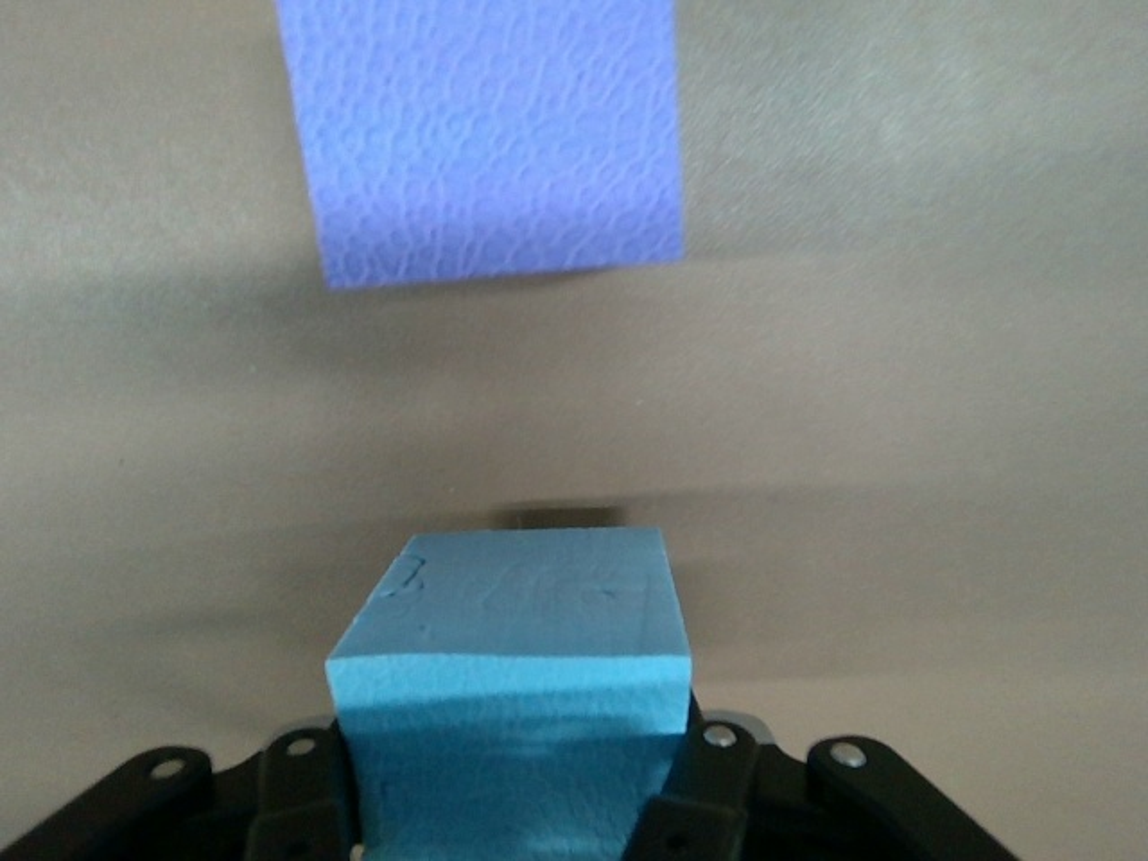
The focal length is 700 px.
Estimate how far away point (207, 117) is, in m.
0.162
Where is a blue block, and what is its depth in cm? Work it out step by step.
Pixel: (508, 677)
Edges: (337, 701), (690, 692)
Span in pixels = sqrt((690 - 337)^2 + (701 - 692)^2) = 353 px
Actual span ≈ 5.9 cm
Distance = focal length * actual span / span in pixels = 700 * 5.9 / 353 = 11.7 cm
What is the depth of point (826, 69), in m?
0.155
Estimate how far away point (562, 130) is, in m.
0.104
